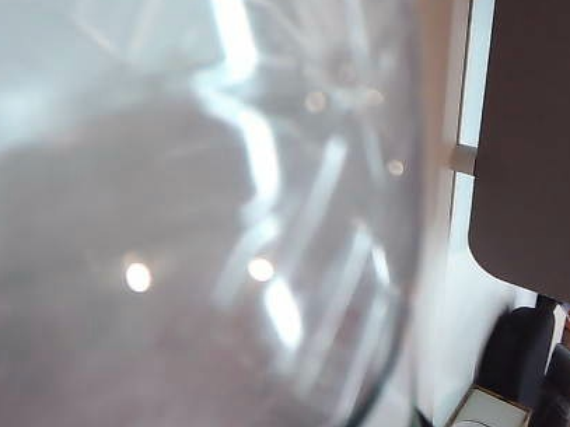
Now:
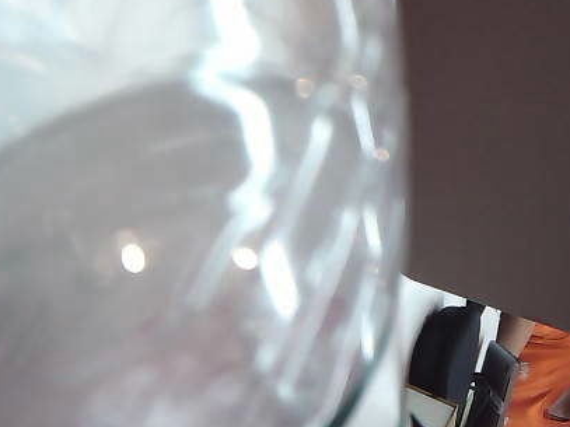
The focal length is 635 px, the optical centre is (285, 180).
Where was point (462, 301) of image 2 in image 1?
[534, 302]
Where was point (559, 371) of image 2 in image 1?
out of view
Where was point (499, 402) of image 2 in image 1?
[567, 407]
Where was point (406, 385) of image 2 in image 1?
[475, 386]
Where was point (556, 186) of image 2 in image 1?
out of view
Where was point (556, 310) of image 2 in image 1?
out of view
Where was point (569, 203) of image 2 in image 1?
out of view
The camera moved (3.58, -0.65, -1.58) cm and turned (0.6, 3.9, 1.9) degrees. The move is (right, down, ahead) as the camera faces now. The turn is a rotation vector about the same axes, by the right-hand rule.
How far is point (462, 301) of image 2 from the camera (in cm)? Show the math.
Match in image 1: (534, 302)
Lens distortion: small
Without the rotation = (534, 302) rotated by (-0.6, -3.9, -1.9) degrees = (490, 298)
Shift in x = 490 - 462 = 28 px
Pixels from centre = 490 - 285 = 205 px
Depth = (focal length * move right - pixels from centre * move ahead) / shift = (635 * 3.58 - 205 * (-1.58)) / 28 = (2273.3 - (-323.9)) / 28 = 2597.2 / 28 = 92.8 cm
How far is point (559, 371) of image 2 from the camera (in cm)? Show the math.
Match in image 1: out of view, so can't triangulate
Depth ≈ 167.6 cm
